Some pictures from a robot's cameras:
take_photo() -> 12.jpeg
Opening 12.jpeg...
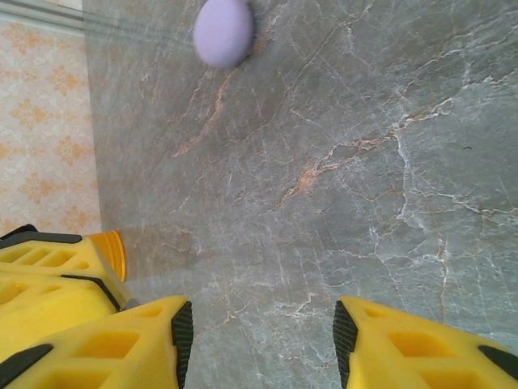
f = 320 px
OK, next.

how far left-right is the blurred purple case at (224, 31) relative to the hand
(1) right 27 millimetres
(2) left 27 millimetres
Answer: (2) left 27 millimetres
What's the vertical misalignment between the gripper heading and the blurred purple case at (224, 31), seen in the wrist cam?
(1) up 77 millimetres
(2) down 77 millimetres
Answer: (1) up 77 millimetres
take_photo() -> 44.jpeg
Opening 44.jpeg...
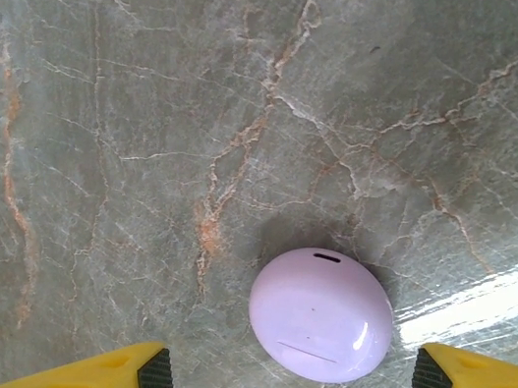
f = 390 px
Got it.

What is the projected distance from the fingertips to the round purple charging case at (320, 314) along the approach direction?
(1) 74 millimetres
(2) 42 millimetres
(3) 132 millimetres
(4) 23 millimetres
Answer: (4) 23 millimetres
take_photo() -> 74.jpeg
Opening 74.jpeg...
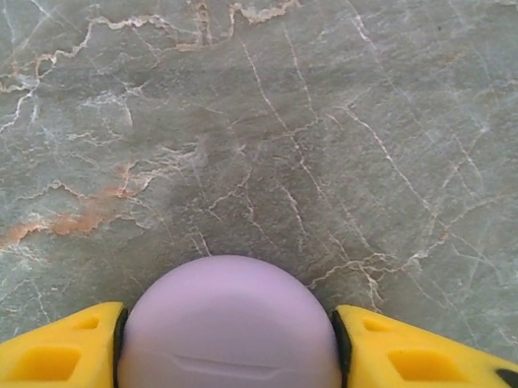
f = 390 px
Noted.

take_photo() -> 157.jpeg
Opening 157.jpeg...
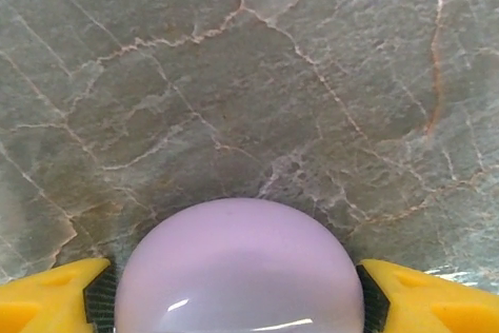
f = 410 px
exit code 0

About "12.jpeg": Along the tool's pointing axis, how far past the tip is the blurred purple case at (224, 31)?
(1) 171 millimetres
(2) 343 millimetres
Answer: (1) 171 millimetres
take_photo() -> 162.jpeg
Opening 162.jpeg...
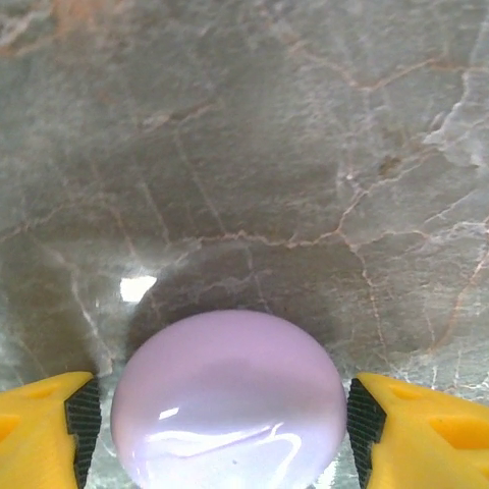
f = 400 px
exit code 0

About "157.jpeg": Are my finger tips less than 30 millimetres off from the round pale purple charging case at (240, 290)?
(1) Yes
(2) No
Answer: (1) Yes
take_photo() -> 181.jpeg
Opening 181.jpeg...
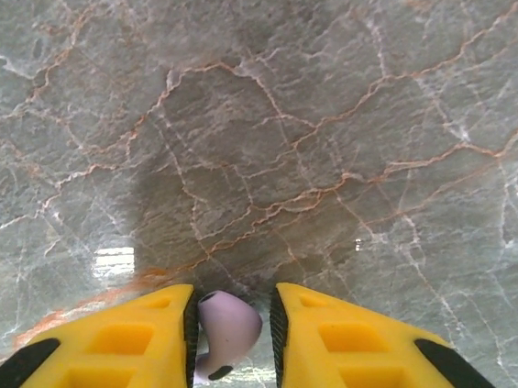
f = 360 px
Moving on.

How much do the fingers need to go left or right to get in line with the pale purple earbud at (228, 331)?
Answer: Left 2 millimetres.
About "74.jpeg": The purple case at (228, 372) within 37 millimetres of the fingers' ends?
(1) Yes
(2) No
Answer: (1) Yes
